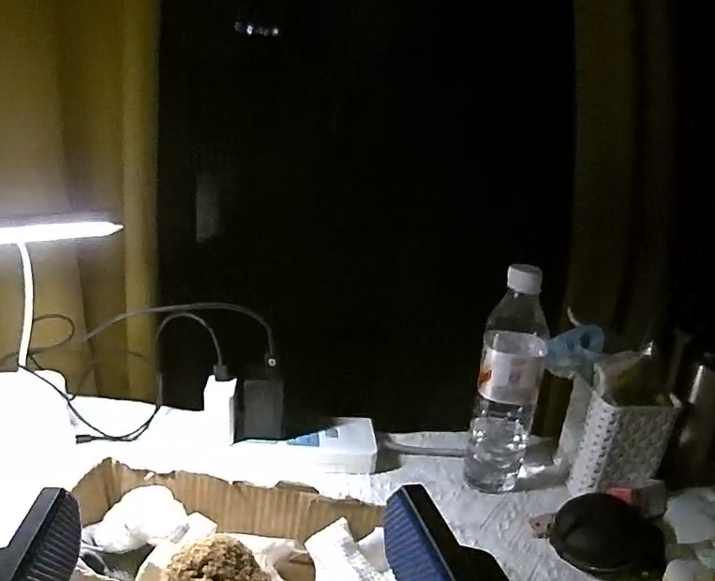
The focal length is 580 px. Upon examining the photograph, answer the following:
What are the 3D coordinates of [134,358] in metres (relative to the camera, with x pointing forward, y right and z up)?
(0.756, -0.308, -0.093)

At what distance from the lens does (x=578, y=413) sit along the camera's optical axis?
577mm

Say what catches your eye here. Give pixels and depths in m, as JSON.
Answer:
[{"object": "white perforated holder", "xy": [620, 441], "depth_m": 0.523}, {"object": "bottle", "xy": [508, 385], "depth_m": 0.521}, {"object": "sponge", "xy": [217, 573], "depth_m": 0.325}]

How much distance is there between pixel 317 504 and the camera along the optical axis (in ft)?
1.39

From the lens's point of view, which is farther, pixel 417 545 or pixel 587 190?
pixel 587 190

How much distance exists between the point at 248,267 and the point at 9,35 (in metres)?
0.45

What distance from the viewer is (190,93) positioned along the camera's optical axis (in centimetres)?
70.7

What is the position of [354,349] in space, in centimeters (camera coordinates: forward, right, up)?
(89.6, -0.4, -9.0)

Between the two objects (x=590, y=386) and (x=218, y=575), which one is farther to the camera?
(x=590, y=386)

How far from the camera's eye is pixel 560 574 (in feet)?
1.45

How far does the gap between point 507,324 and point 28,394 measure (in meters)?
0.47

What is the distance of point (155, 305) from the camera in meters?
0.74

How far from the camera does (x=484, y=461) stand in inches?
21.79

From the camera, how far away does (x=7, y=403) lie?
0.49 meters

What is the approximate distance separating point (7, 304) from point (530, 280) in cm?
60.1

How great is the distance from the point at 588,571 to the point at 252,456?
0.35m

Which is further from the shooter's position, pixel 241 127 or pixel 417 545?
pixel 241 127

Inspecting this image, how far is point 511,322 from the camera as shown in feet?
1.72
